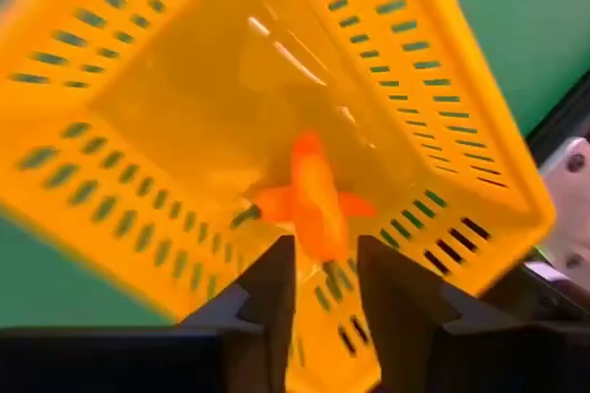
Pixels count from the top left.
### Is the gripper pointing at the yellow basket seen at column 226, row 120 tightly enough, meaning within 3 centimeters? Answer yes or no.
No

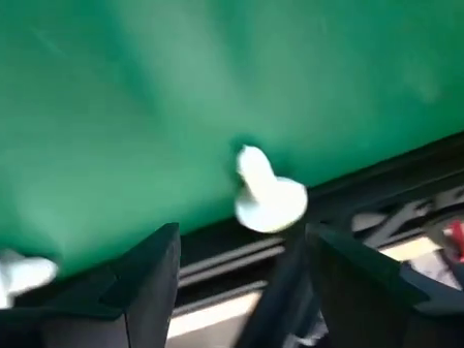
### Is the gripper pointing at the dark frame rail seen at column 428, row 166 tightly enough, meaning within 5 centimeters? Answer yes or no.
No

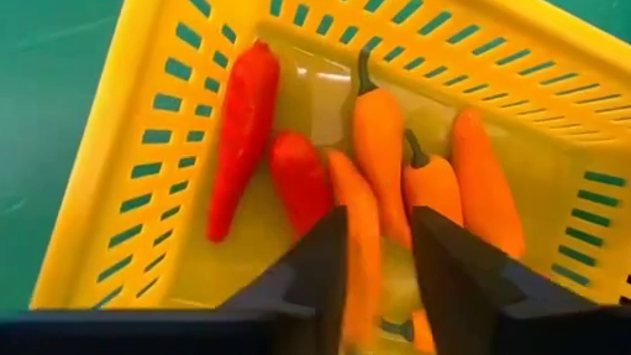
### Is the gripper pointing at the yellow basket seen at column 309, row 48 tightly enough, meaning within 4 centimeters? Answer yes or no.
No

